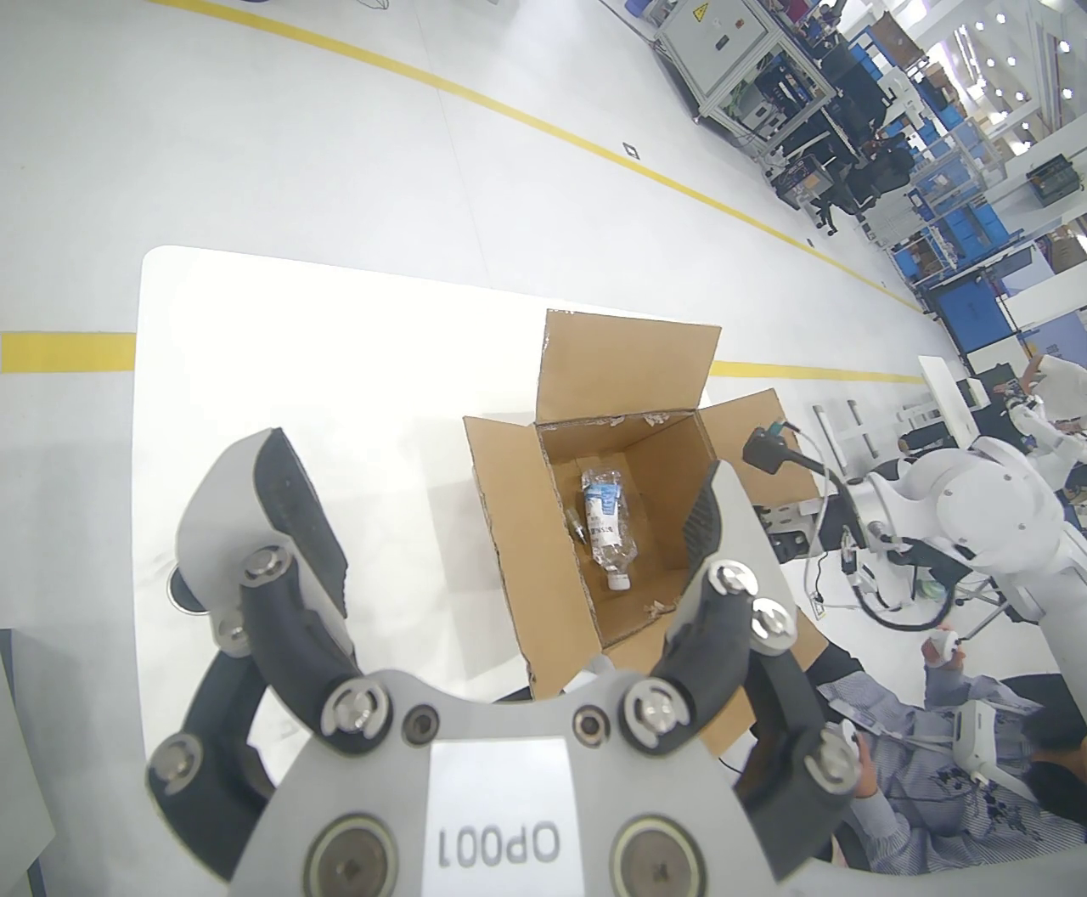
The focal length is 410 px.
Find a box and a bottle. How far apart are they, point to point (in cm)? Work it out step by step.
Box: pixel (621, 384), depth ~ 48.5 cm
Bottle: pixel (605, 505), depth ~ 59.1 cm
Gap across the image ~ 16.1 cm
Depth gap = 59.1 - 48.5 = 10.6 cm
Total distance = sqrt(gap across the image**2 + depth gap**2) = sqrt(16.1**2 + 10.6**2) = 19.3 cm
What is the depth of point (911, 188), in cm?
532.3
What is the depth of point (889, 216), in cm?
569.0
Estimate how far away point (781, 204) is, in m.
4.409
